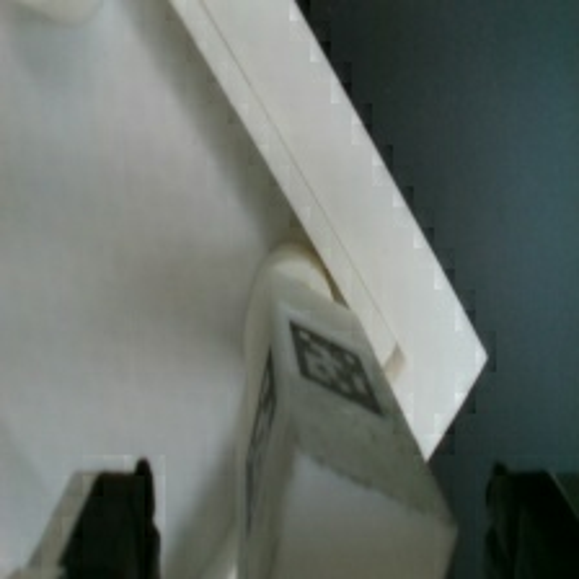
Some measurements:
(1) depth check: the surface at (489, 337) vs the surface at (290, 182), which is farther
Format: JSON
Solution: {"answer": "surface at (489, 337)"}
(2) Does the surface at (554, 89) sit beyond the 0.067 metres mark from the camera? Format: JSON
Solution: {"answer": true}
(3) In this image, is the surface at (476, 68) over 0.3 metres away from the camera? Format: JSON
Solution: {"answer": false}
(4) Would the surface at (192, 158) be more than 0.39 metres from the camera in this shot? Format: JSON
Solution: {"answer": false}
